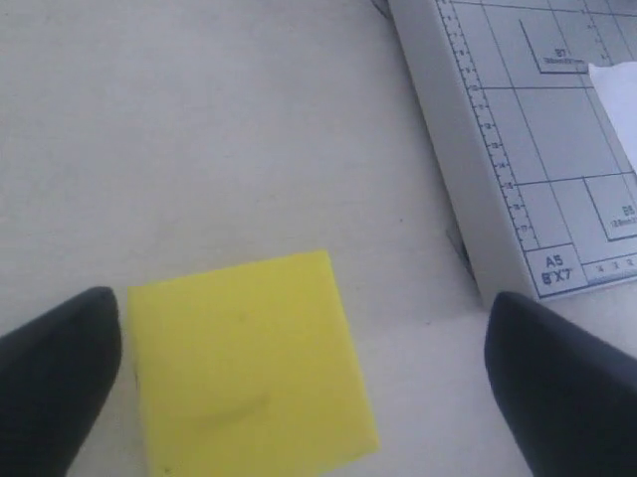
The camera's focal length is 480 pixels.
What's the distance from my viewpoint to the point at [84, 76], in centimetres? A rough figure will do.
approximately 21 centimetres
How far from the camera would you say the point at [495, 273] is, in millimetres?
approximately 219 millimetres
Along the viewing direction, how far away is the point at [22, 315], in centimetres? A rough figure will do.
approximately 17 centimetres
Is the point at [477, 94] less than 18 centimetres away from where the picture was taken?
no
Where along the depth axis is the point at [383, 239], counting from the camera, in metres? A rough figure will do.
approximately 0.23 metres
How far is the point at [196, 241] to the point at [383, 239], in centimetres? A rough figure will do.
approximately 9 centimetres
